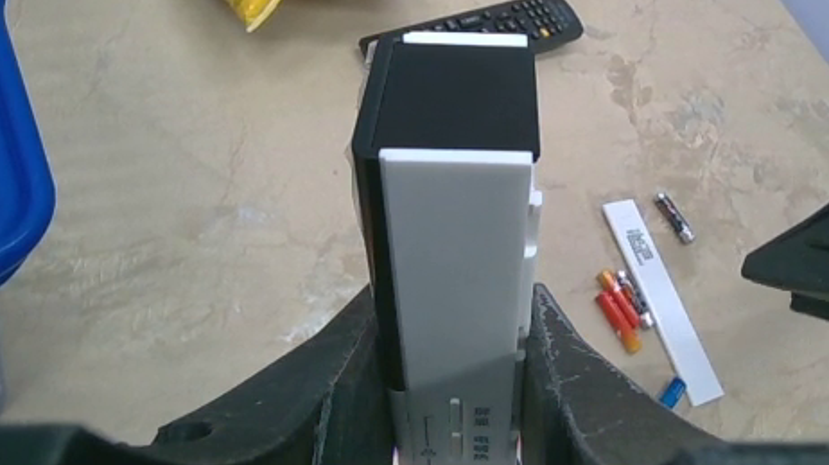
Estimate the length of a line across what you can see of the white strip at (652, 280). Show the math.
True span ≈ 14.9 cm
Endpoints: (616, 203), (709, 401)
Apparent span = √((709 − 616)² + (401 − 203)²) = 219 px
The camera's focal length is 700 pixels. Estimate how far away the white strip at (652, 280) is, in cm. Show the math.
Depth = focal length × true span ÷ apparent span = 700 × 14.9 ÷ 219 = 47.6 cm
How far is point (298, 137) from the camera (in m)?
0.444
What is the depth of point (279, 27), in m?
0.483
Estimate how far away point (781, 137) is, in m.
0.642
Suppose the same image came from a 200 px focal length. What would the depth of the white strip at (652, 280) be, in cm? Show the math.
Depth = focal length × true span ÷ apparent span = 200 × 14.9 ÷ 219 = 13.6 cm
